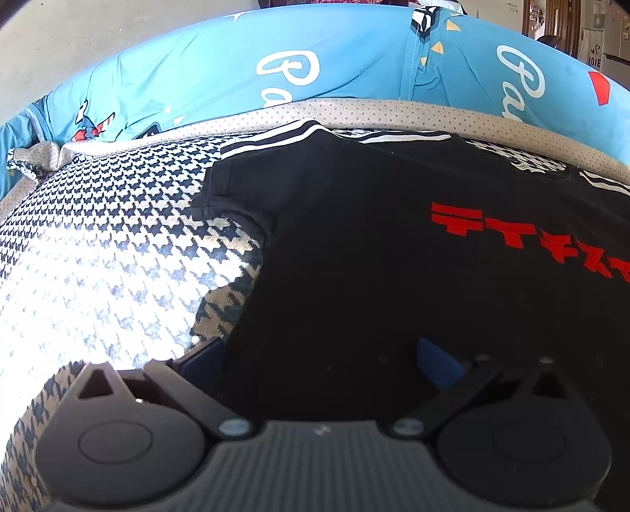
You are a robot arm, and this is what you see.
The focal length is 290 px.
Q: which is deeper the surface at [362, 327] or the houndstooth cover at [110, 244]
Use a full sentence.
A: When the surface at [362, 327] and the houndstooth cover at [110, 244] are compared by camera distance, the farther is the houndstooth cover at [110, 244].
Q: Find the distance between the surface at [293, 286] and the camera. Answer in cm. Use a full sentence.
A: From the look of it, the surface at [293, 286] is 16.5 centimetres from the camera.
Q: does the surface at [445, 178] exceed 40 centimetres in distance from the camera
(yes/no)
A: no
Q: how far away is the surface at [353, 190] from the camera in this shot
Answer in cm. Use a full sentence.
A: Seen from the camera, the surface at [353, 190] lies at a depth of 21.8 centimetres.
